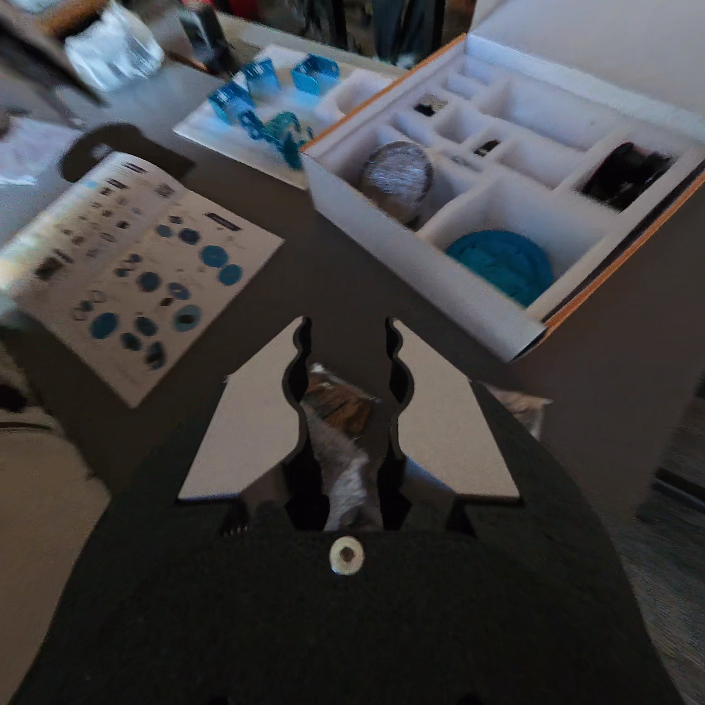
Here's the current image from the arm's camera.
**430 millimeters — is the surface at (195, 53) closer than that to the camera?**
no

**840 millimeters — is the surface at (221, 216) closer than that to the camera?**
yes

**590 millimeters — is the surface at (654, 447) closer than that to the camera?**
yes

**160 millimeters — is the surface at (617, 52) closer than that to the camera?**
no

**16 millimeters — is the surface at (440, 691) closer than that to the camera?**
no

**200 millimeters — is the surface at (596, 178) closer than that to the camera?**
no

